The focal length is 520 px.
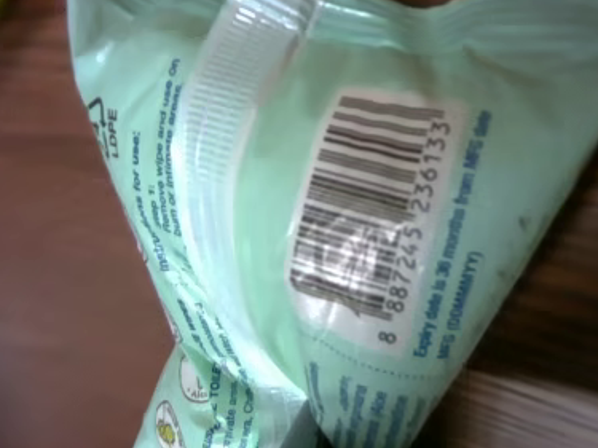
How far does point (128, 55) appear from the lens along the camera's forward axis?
0.111 meters

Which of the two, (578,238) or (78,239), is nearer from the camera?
(578,238)

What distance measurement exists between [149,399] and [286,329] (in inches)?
4.95

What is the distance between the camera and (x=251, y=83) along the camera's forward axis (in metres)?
0.093

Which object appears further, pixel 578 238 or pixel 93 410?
pixel 93 410

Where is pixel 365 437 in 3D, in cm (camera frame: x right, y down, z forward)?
(1.0, 3.3, 7.8)

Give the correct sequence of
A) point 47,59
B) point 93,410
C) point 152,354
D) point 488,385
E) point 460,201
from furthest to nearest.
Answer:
point 93,410 → point 152,354 → point 47,59 → point 488,385 → point 460,201

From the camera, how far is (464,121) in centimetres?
6.9

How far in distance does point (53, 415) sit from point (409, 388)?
0.248 metres

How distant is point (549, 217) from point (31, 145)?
0.544 feet

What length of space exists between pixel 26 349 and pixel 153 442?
0.489 feet

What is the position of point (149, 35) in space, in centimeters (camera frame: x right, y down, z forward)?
(-3.0, -3.8, 10.9)

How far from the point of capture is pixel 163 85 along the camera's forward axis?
0.102 meters

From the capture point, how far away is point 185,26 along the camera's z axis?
0.344ft

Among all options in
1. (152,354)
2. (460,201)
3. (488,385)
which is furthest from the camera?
(152,354)

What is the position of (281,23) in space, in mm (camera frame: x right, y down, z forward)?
(-3, -36, 94)

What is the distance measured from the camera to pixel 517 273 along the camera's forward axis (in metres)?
0.075

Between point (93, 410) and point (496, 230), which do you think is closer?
point (496, 230)

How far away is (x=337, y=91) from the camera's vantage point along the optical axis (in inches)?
3.18

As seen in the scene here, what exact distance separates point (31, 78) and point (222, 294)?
0.350 ft

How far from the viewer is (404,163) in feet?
0.236

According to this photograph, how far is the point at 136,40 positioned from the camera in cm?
11.1
